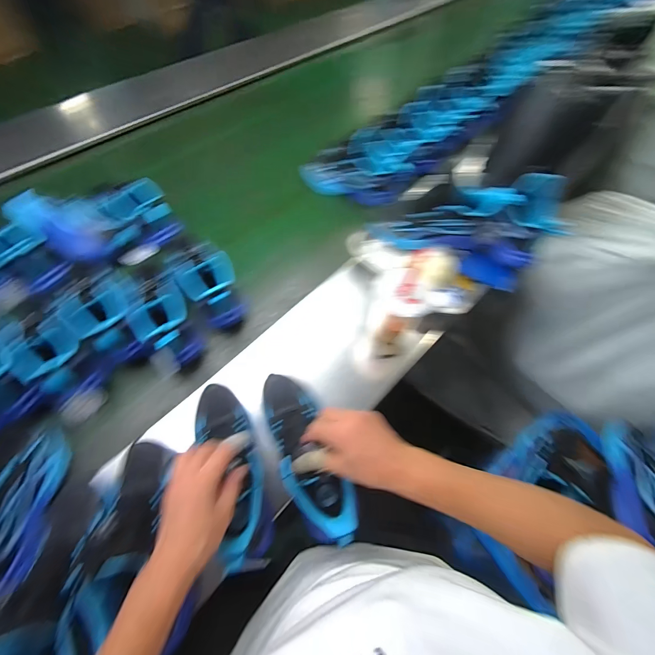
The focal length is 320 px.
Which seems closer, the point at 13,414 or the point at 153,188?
the point at 13,414

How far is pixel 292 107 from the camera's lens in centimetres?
130.3

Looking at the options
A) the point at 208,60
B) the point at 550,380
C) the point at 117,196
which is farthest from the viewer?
the point at 208,60

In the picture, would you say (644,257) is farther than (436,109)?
No

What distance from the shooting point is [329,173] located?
0.816m

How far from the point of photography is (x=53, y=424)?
49.7 cm

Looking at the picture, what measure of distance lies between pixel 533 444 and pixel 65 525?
32.02 inches

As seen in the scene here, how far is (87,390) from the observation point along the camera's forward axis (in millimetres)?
520

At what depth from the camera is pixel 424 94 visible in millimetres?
904

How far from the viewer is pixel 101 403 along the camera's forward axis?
537 millimetres

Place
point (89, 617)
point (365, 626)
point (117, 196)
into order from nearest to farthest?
point (365, 626) < point (89, 617) < point (117, 196)

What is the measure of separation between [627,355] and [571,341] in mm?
115

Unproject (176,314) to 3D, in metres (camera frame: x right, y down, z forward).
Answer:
(-0.255, -0.022, 0.535)

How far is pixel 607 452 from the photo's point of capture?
64.1 cm

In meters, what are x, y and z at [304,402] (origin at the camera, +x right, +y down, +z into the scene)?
(-0.037, 0.118, 0.500)

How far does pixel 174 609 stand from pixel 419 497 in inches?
9.31

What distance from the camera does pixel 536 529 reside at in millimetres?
280

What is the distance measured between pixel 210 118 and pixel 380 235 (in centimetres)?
107.3

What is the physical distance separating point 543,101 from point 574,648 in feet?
3.027

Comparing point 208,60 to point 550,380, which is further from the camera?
point 208,60

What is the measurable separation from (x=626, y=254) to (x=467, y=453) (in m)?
0.779

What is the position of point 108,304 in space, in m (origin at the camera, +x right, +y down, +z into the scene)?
(-0.373, -0.039, 0.537)

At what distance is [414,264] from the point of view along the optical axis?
651 mm
